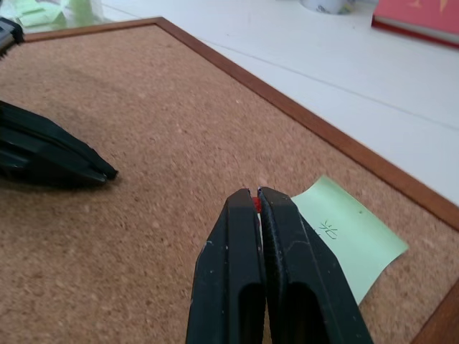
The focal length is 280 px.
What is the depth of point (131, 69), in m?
0.244
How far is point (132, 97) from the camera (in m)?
0.212
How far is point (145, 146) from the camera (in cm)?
17.3
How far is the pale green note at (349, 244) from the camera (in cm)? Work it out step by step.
Physical size: about 5.3 cm
Edges: (296, 196), (381, 272)
Apparent size = sqrt((381 - 296)^2 + (272 - 196)^2) = 114 px
Distance = focal length * physical size / apparent size = 280 * 5.3 / 114 = 13.0 cm
